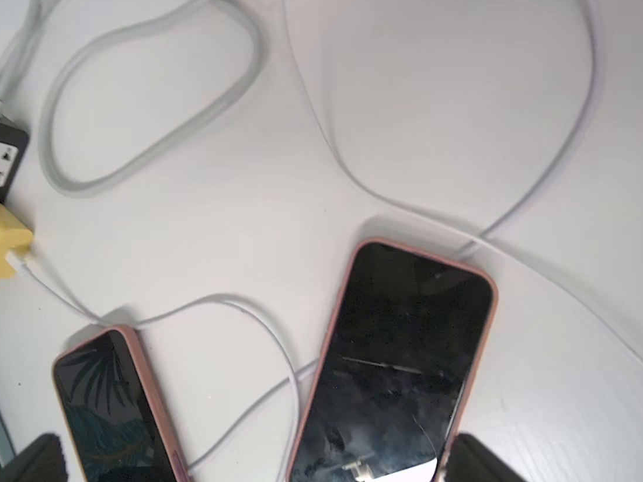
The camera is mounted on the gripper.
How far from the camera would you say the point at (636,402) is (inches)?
8.5 inches
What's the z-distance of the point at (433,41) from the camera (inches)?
9.2 inches
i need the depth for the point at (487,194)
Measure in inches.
9.0 inches
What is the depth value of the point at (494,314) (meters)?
0.227 meters
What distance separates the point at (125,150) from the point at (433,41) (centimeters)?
21.3 centimeters
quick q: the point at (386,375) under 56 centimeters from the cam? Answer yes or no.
yes
